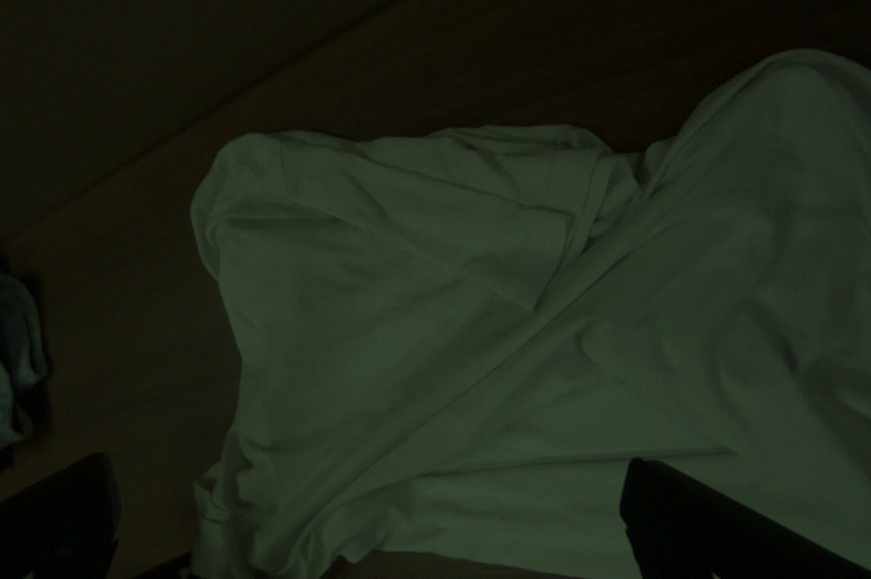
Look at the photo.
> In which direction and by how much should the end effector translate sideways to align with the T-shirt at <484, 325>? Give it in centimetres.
6.2 cm right
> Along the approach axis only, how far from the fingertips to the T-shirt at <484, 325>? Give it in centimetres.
21.4 cm
